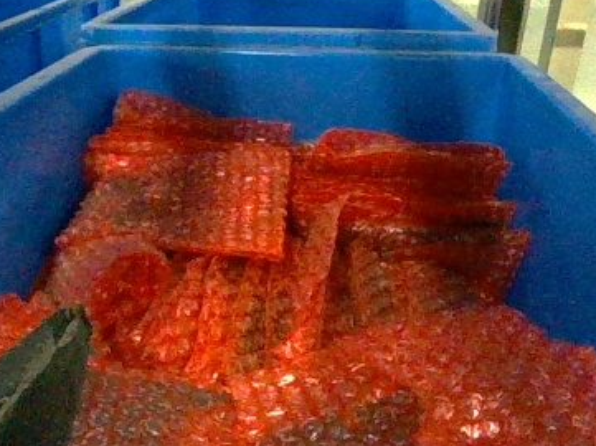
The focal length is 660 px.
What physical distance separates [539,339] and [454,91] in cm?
28.7

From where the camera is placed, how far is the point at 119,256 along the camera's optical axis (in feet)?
1.11

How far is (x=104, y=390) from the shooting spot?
265 mm

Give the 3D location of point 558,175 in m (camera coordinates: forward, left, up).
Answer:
(0.385, -0.152, 0.028)

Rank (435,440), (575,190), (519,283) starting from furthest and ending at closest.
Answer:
1. (519,283)
2. (575,190)
3. (435,440)

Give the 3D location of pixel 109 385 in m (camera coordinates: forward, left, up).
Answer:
(0.268, 0.075, -0.065)

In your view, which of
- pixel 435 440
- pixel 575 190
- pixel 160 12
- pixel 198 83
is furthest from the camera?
pixel 160 12

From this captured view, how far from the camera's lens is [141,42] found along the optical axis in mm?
538

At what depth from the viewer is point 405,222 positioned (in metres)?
0.43

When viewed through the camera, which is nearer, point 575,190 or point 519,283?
point 575,190

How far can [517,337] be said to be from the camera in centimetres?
28.3

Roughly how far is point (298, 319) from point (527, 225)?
0.615ft

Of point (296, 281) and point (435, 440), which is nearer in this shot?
point (435, 440)

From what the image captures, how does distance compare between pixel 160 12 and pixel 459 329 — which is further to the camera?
pixel 160 12

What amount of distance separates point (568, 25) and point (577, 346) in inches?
21.80

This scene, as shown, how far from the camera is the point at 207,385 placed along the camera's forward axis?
0.28m

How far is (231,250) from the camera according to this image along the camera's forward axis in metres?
0.38

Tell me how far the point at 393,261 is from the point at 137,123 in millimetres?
217

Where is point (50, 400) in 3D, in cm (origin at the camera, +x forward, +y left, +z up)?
(8.7, 3.2, -2.3)

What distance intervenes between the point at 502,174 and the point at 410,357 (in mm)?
217

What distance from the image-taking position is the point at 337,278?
40.0cm

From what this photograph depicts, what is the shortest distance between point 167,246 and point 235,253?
4.0cm

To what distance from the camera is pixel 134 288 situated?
1.107ft
